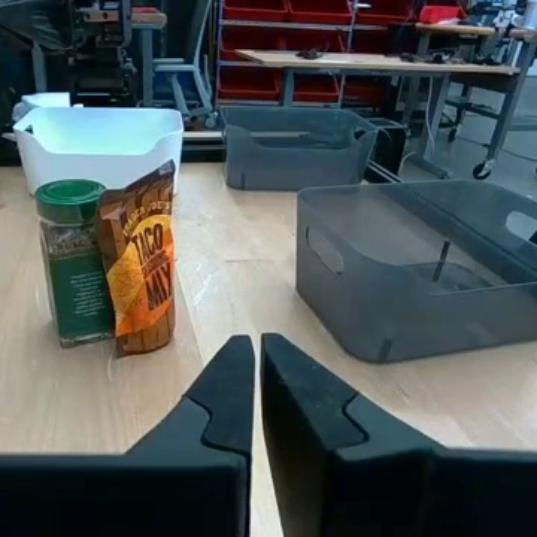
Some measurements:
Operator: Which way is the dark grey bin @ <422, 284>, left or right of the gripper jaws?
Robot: right
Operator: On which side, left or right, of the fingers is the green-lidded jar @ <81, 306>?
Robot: left
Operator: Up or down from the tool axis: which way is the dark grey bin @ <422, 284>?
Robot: down
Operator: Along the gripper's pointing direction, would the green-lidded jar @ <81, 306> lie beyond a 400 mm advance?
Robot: nope
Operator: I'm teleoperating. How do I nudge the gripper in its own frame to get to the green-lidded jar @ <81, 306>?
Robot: left: 94 mm, down: 83 mm, forward: 201 mm
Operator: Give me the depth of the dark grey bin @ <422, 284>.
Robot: 288 mm
